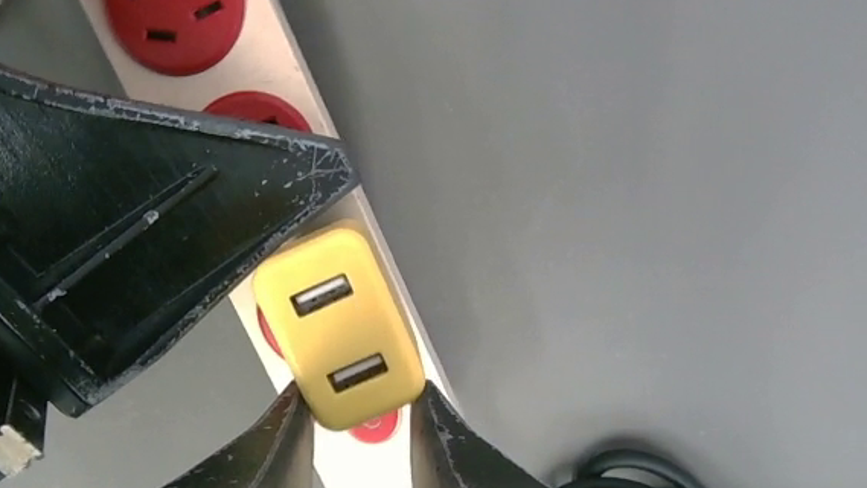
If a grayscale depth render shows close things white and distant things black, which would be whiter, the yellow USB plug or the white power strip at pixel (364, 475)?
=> the yellow USB plug
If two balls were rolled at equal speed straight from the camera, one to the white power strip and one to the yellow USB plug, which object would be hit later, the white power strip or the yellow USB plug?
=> the white power strip
